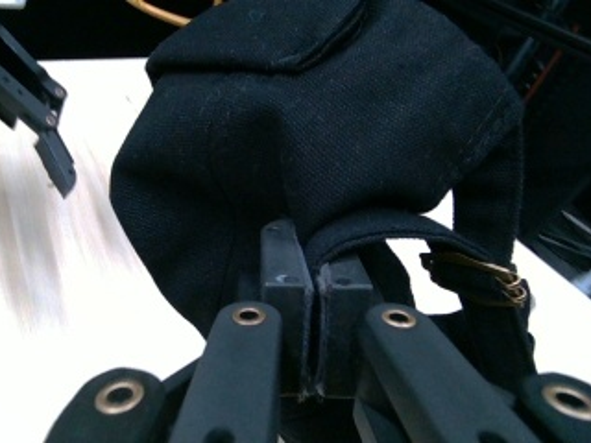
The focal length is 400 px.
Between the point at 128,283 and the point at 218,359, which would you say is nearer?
the point at 218,359

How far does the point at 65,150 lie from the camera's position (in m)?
0.26

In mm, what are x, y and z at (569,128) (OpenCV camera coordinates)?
(916, -314, 1427)

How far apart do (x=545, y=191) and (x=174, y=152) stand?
1724 mm

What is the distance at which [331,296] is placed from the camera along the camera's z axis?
0.08 m

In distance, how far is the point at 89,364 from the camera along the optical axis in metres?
0.26

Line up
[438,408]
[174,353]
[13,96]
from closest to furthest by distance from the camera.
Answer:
[438,408] < [13,96] < [174,353]

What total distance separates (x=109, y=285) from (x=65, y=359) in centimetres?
6.6

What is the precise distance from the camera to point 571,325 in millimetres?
410

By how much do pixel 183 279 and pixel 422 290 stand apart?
310mm

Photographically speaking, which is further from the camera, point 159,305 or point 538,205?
point 538,205

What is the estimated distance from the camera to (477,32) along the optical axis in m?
1.40

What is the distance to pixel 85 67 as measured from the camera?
543mm

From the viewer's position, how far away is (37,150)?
0.25 metres

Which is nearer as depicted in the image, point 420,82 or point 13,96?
point 420,82

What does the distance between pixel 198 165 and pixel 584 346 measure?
433 millimetres

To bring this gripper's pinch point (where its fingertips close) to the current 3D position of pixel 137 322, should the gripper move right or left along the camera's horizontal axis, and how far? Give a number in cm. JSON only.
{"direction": "left", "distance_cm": 11.6}

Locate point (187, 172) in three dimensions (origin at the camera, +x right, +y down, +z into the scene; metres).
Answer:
(-0.029, -0.013, 0.106)

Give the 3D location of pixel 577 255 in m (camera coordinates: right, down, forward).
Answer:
(1.107, 0.135, 1.682)

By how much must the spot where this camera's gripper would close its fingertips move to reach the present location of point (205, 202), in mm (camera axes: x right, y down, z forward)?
(-25, -12, 3)

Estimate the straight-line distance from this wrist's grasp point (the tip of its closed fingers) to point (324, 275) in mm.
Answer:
32

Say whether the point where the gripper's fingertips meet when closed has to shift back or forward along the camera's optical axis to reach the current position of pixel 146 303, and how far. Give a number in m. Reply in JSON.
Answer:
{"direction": "forward", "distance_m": 0.191}

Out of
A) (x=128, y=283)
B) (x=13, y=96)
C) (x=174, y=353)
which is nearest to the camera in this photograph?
(x=13, y=96)

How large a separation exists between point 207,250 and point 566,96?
1.72 metres

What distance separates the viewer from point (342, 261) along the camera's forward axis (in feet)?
0.28

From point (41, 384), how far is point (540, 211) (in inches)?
67.90

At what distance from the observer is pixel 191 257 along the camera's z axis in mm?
125
